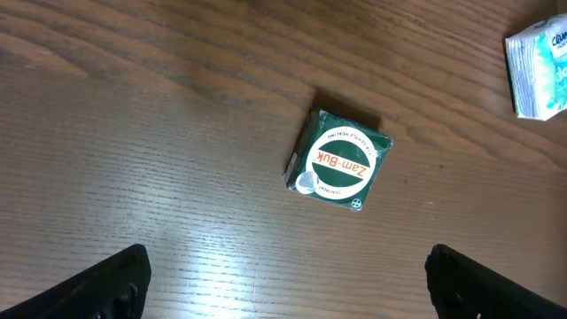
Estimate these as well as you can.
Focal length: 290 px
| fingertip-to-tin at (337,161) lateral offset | 3.9 cm to the right |
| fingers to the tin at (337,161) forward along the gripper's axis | 11.8 cm |
